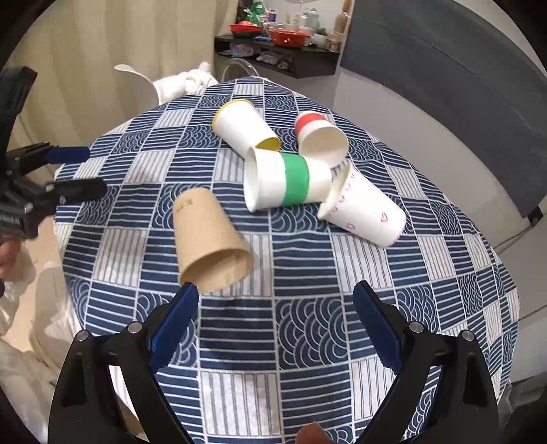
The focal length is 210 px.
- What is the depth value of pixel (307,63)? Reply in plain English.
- Pixel (307,63) sits 0.679 m from the camera.
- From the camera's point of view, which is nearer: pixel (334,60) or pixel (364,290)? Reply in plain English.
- Of the two, pixel (334,60) and pixel (364,290), the one nearest the camera is pixel (364,290).
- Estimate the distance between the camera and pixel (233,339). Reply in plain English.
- From the lens, pixel (233,339) is about 0.173 m away.
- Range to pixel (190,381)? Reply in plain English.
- The range from the camera to pixel (190,381) is 0.144 m.
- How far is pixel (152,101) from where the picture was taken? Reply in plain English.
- The depth at pixel (152,101) is 0.610 m.
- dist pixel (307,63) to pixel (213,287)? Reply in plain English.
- The 3D distance between pixel (307,63) and pixel (213,287) comes to 0.918 m.
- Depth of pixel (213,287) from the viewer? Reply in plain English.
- The camera sees pixel (213,287) at a depth of 0.196 m.
